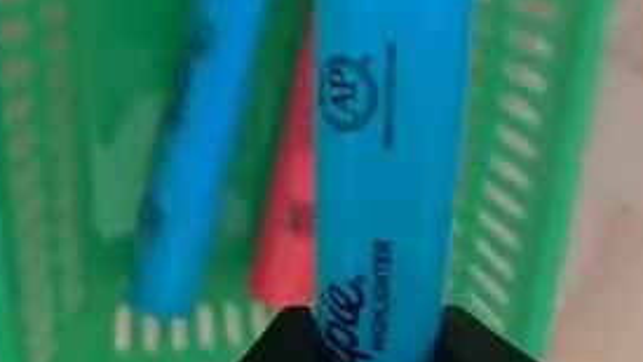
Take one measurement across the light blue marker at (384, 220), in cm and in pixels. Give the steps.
Physical size: about 1.6 cm
Edge pixels: (314, 220), (450, 221)
Size in the image = sqrt((450 - 314)^2 + (221 - 220)^2) = 136 px
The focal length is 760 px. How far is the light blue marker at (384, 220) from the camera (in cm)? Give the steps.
Depth = focal length * physical size / size in the image = 760 * 1.6 / 136 = 8.9 cm
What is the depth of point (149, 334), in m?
0.189
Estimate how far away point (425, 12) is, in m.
0.079
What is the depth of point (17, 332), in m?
0.145
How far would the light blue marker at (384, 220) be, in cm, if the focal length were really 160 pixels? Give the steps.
Depth = focal length * physical size / size in the image = 160 * 1.6 / 136 = 1.9 cm
